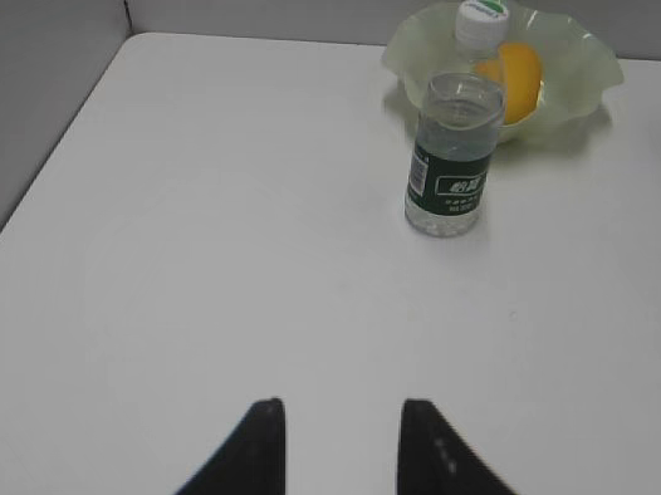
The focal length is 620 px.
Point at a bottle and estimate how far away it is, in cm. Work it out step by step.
Position in the image: (461, 112)
Edge pixels: (422, 107), (499, 127)
Size in the image = √((499 − 422)² + (127 − 107)²) = 80 px
Physical size ≈ 5.5 cm
Depth = focal length × physical size ÷ size in the image = 620 × 5.5 ÷ 80 = 42.6 cm
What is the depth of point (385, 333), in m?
0.427
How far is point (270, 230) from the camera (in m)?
0.495
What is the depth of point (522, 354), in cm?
41.7
